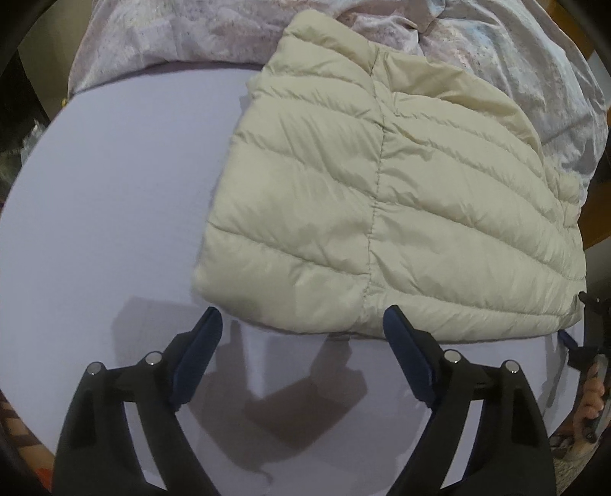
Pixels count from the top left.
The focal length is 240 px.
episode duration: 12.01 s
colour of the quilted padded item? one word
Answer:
Cream
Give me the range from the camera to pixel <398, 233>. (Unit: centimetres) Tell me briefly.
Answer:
Roughly 13.1 centimeters from the viewpoint.
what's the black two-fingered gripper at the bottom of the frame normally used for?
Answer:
It's used for grasping and moving objects.
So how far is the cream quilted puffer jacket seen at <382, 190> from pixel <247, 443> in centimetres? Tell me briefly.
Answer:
Around 18.4 centimeters, point to point.
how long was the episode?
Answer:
12.01 s
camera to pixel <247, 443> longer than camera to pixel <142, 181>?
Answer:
No
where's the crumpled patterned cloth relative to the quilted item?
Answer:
The patterned cloth is behind the quilted item, along the far edge of the table.
